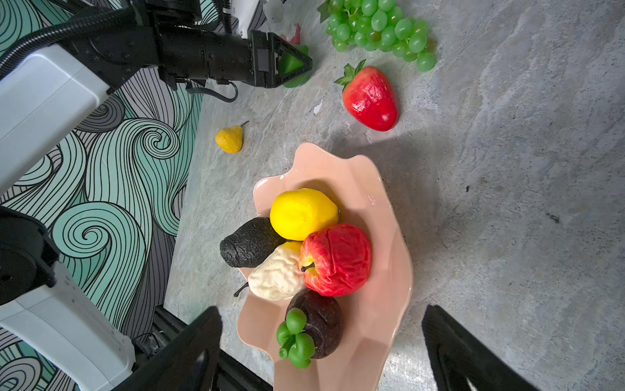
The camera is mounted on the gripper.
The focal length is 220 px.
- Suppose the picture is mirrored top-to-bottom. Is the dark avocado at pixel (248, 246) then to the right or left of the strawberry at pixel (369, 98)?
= left
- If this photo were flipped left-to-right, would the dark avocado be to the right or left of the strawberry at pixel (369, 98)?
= right
